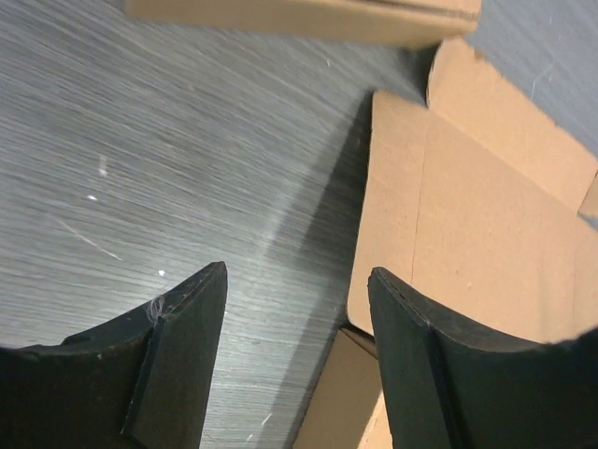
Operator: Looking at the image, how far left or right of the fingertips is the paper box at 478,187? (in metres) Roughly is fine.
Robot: 0.16 m right
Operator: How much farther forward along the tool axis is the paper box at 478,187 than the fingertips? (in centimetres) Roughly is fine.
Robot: 14 cm
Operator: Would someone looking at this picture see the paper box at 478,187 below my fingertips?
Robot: no
